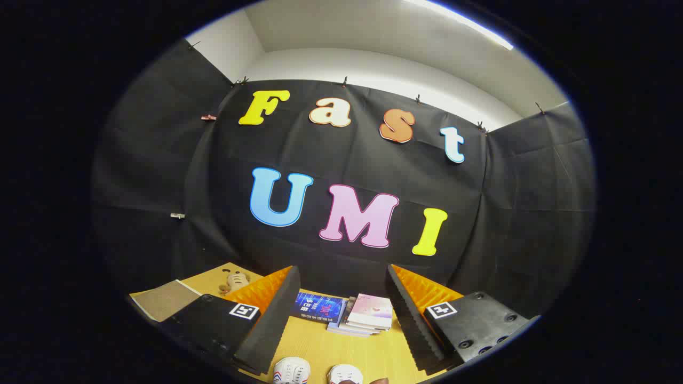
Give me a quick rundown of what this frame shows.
A fisheye view of two gripper jaws over a wooden table with books and some small whitish objects, in front of a black cloth backdrop with colourful letters spelling "Fast UMI".

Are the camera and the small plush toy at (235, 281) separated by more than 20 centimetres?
Yes.

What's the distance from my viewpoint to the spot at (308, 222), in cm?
Estimated at 87.0 centimetres.

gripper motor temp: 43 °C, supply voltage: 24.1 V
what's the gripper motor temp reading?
43 °C

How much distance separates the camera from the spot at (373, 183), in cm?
That's 87.6 centimetres.

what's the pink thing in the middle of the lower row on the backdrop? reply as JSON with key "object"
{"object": "letter M"}

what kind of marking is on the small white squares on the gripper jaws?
black and white fiducial-style tag pattern

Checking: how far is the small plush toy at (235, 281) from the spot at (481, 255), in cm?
roughly 134.9 centimetres

